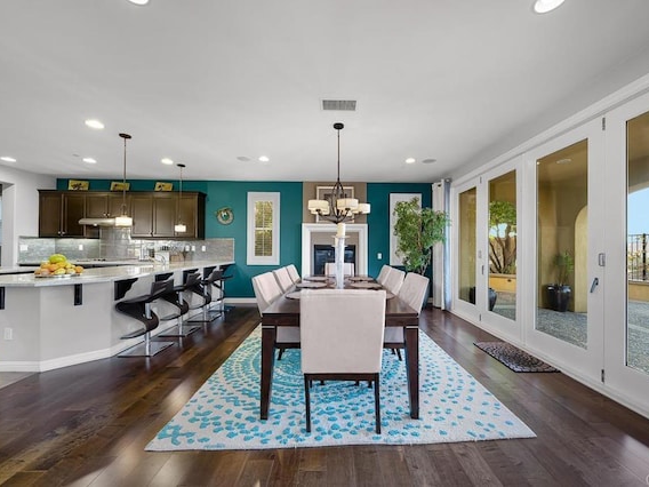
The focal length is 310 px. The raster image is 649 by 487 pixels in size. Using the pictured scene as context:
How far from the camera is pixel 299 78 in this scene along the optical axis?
2639mm

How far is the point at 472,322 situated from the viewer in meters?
4.78

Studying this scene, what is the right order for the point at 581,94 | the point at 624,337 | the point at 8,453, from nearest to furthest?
1. the point at 8,453
2. the point at 624,337
3. the point at 581,94

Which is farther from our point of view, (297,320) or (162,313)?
(162,313)

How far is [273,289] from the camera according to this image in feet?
9.92

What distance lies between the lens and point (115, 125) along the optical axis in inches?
149

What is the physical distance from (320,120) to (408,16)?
1683 millimetres

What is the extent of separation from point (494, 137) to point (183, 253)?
621 centimetres

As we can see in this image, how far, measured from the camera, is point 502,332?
3.98 m

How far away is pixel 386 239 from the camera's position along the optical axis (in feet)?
21.7

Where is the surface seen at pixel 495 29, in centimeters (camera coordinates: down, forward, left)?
(-142, 200, -113)

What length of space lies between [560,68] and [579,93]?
548 millimetres

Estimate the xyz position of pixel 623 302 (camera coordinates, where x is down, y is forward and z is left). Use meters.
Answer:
(0.46, 2.30, -2.32)

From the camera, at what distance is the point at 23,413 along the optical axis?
2.30m

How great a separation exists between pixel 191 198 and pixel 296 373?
4.77 metres

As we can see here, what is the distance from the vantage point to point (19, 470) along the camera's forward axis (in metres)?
1.70

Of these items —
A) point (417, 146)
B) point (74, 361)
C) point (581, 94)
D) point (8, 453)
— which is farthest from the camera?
point (417, 146)

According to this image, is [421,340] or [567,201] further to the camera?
[421,340]

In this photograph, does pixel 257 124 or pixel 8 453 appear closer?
pixel 8 453

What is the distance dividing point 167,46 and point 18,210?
240 inches

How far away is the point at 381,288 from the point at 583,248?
6.25ft

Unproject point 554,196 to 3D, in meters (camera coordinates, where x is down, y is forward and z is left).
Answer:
(-0.50, 3.17, -2.45)

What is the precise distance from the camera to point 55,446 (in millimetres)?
1904
